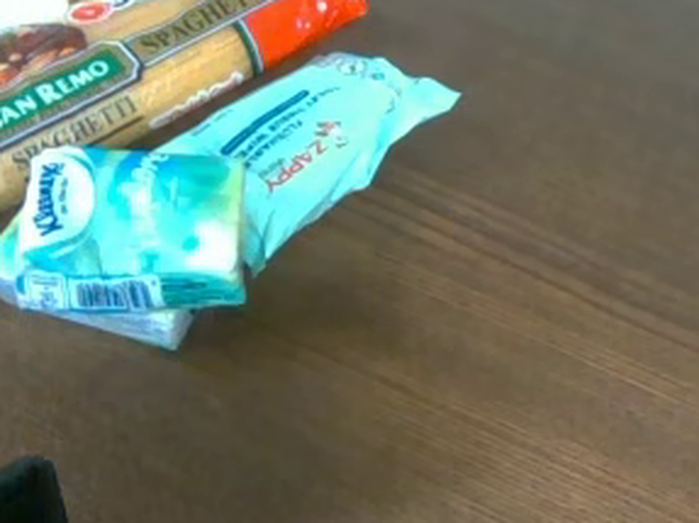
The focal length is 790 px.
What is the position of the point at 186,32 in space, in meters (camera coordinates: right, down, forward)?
(-0.074, -0.105, 0.368)

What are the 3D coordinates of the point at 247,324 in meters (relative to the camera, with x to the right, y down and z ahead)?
(-0.039, 0.024, 0.321)

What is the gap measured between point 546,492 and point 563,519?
11mm

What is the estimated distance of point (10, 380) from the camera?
30.5 centimetres

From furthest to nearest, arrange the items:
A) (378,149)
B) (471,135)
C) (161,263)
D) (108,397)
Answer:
1. (471,135)
2. (378,149)
3. (108,397)
4. (161,263)

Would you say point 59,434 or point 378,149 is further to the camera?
point 378,149

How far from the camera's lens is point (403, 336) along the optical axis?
12.56 inches

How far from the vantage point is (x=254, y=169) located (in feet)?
1.063

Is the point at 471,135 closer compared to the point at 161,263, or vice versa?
the point at 161,263

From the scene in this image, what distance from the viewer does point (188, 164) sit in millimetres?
290

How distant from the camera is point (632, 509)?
27.8 cm

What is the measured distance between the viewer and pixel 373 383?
1.005 feet

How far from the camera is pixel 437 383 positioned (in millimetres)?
307

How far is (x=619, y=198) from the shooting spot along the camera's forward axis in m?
0.367

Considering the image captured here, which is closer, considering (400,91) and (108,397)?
(108,397)

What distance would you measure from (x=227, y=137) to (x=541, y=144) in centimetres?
15.5

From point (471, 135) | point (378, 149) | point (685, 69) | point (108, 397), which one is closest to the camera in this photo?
point (108, 397)

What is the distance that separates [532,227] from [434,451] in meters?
0.118

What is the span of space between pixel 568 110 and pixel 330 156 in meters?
0.147

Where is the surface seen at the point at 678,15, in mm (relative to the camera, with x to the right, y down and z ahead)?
(203, -152, 459)

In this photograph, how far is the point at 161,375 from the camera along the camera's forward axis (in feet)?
1.008

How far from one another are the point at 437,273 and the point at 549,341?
0.055m

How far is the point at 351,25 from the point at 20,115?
0.182 m
